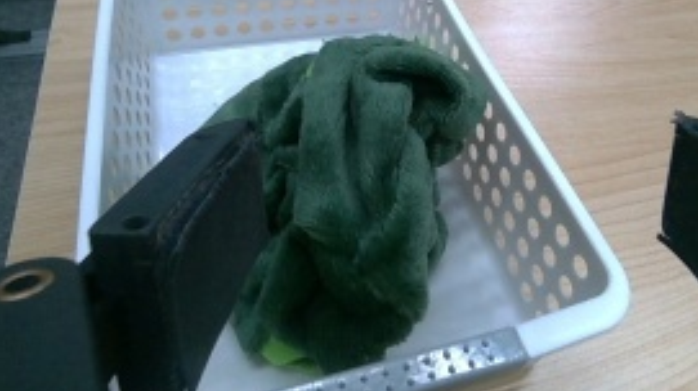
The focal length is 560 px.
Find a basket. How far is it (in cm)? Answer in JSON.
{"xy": [222, 3], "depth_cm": 33.7}
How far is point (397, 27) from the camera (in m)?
0.372
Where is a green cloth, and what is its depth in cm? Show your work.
Position in the image: (364, 111)
Edge pixels: (283, 342), (369, 37)
Size in pixels = √((369 - 283)² + (342 - 37)²) = 317 px
Physical size ≈ 12.2 cm
Distance = focal length × physical size / size in pixels = 560 × 12.2 / 317 = 21.6 cm
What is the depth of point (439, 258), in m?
0.260
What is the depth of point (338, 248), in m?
0.186
